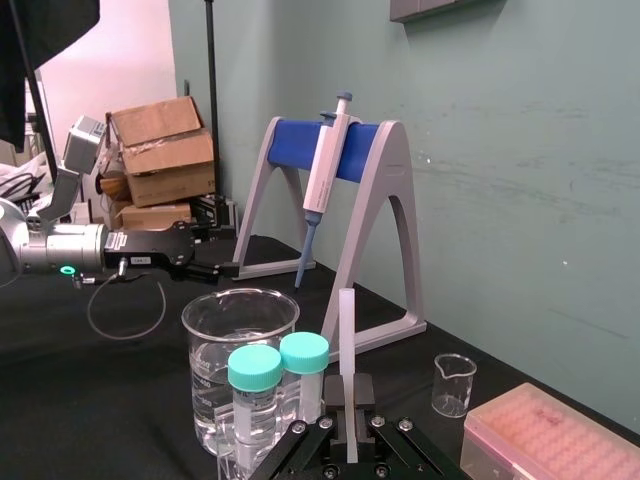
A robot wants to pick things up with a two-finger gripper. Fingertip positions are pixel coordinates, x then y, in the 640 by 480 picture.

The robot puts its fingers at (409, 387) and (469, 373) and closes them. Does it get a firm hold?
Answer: Yes

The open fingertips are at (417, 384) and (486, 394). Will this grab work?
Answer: Yes

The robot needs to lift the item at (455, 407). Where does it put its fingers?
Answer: [[420, 382], [483, 398]]

